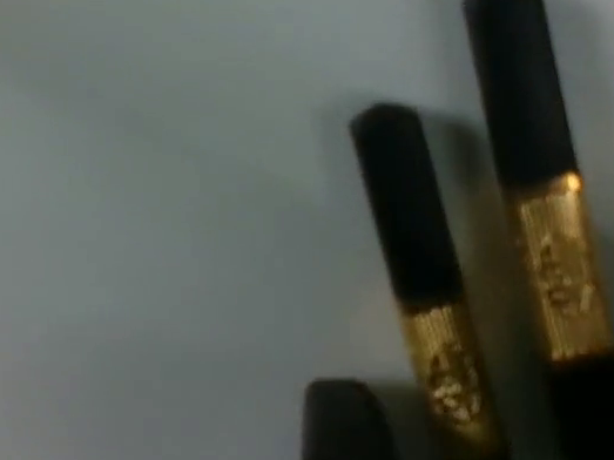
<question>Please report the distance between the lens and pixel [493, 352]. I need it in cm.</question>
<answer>Around 12.3 centimeters</answer>
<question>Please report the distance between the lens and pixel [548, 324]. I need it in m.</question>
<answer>Around 0.116 meters</answer>
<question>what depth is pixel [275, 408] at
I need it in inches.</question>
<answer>Around 4.9 inches</answer>
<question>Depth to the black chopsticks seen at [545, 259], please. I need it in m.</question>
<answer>Around 0.114 meters</answer>
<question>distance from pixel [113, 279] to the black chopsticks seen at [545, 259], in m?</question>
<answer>Around 0.046 meters</answer>
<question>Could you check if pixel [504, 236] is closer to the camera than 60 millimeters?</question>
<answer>No</answer>
